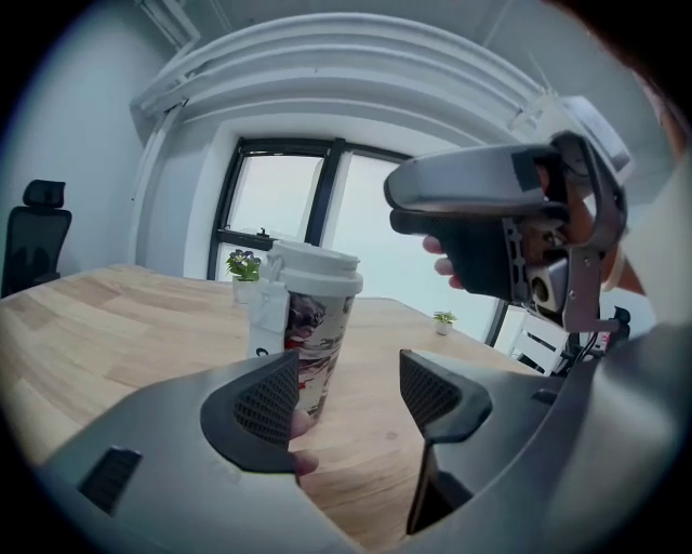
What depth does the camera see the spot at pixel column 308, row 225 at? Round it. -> The depth at the spot at pixel column 308, row 225 is 110 centimeters.
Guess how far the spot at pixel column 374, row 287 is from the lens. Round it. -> The spot at pixel column 374, row 287 lies at roughly 121 centimeters from the camera.
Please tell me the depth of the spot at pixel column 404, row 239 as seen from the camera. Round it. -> Along the camera's viewing axis, the spot at pixel column 404, row 239 is 116 centimeters out.
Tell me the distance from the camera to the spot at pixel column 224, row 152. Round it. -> The image puts the spot at pixel column 224, row 152 at a depth of 94 centimeters.
